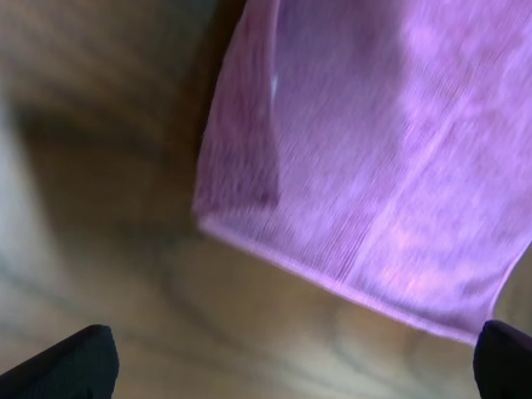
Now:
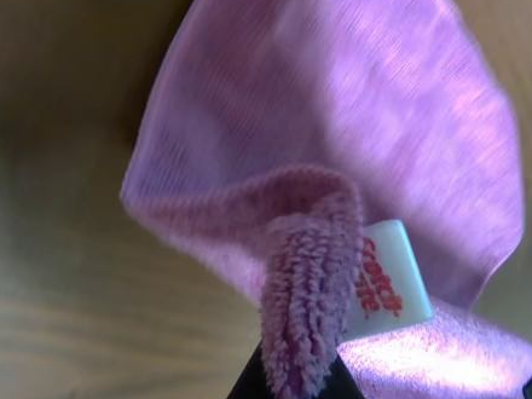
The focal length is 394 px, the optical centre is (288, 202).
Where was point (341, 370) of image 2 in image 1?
on the gripper
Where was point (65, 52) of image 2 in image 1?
out of view
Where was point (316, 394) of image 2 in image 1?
on the gripper
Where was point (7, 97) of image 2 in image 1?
out of view
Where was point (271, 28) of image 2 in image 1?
out of view
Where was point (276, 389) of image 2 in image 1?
on the gripper
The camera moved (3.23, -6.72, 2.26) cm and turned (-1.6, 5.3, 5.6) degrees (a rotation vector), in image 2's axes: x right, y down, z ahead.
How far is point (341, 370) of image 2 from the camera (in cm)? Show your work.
In image 1: it moves with the camera, so can't triangulate
Depth ≈ 6.8 cm
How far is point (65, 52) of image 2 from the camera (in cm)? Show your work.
In image 1: out of view, so can't triangulate
Depth ≈ 11.1 cm
